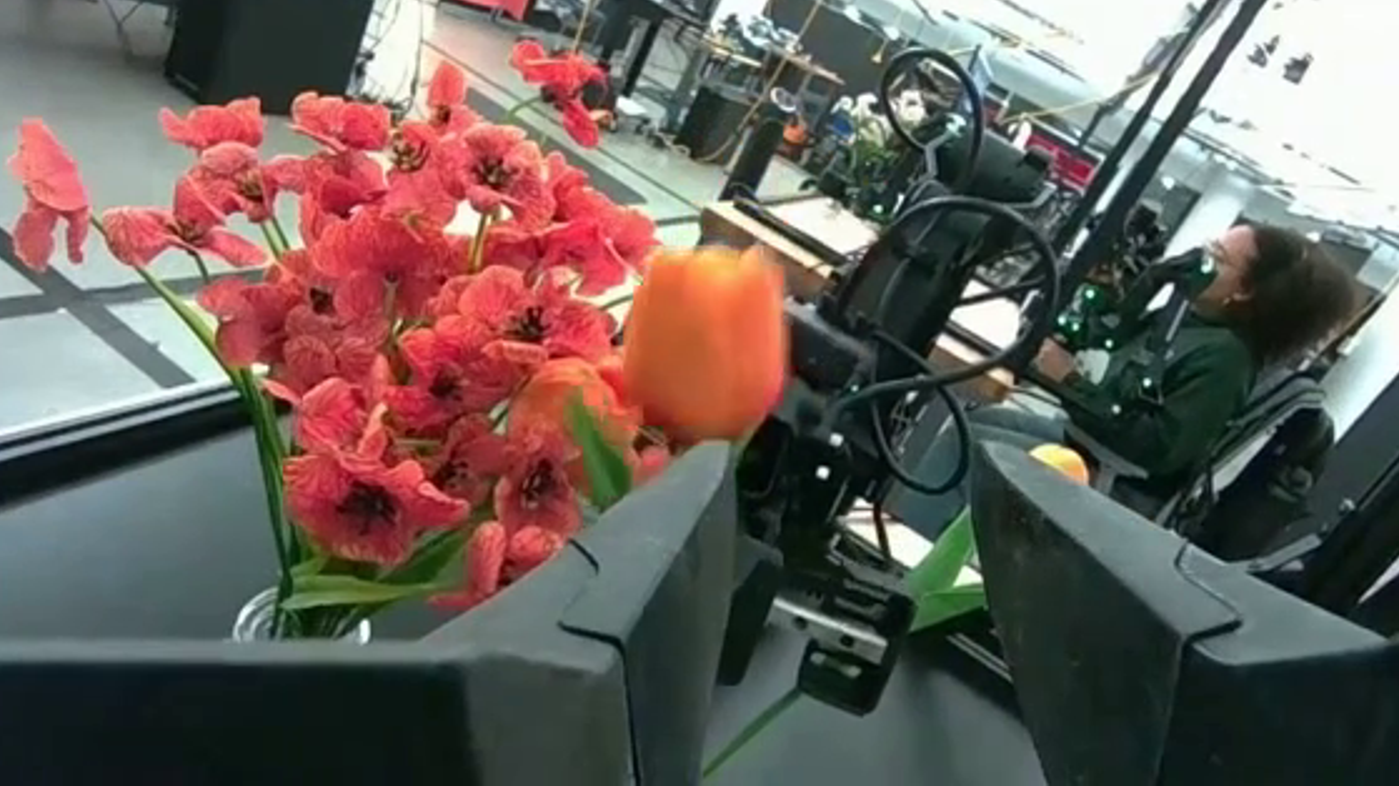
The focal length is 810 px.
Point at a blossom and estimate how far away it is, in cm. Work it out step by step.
Position in the image: (41, 163)
Edge pixels: (44, 122), (52, 245)
Apparent size = √((52 - 44)² + (245 - 122)²) = 123 px
Real size ≈ 3.1 cm
Depth = focal length × real size / apparent size = 810 × 3.1 / 123 = 20.4 cm
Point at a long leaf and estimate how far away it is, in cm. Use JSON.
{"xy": [609, 471], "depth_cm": 19.7}
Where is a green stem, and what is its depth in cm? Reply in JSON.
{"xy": [747, 734], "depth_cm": 51.9}
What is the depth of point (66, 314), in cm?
178.5
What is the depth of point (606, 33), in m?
5.49
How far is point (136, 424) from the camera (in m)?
0.50
